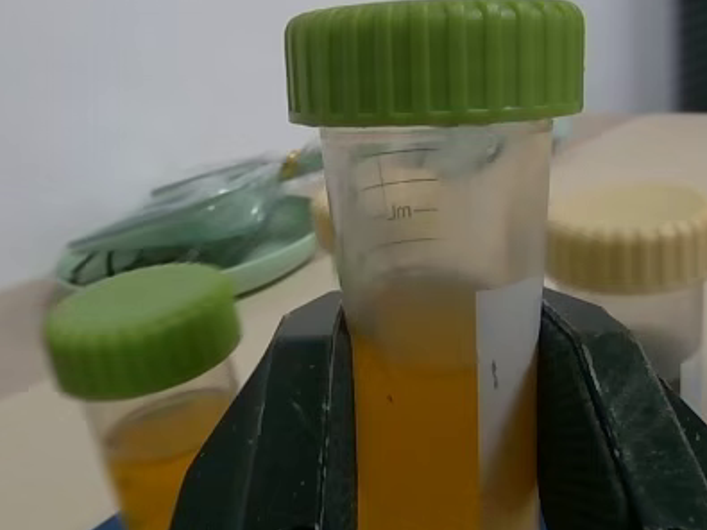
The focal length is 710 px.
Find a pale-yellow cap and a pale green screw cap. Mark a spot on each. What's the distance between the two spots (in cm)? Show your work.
Pale-yellow cap: pixel (645, 239), depth ≈ 12.8 cm
Pale green screw cap: pixel (147, 330), depth ≈ 11.9 cm
Offset in the image plane ≈ 8.9 cm
Depth offset = 12.8 − 11.9 = 0.9 cm
Distance = √(offset in the image plane² + depth offset²) = √(8.9² + 0.9²) = 8.9 cm
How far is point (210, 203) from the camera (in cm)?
47.3
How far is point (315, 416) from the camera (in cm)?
6.9
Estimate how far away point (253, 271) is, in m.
0.46
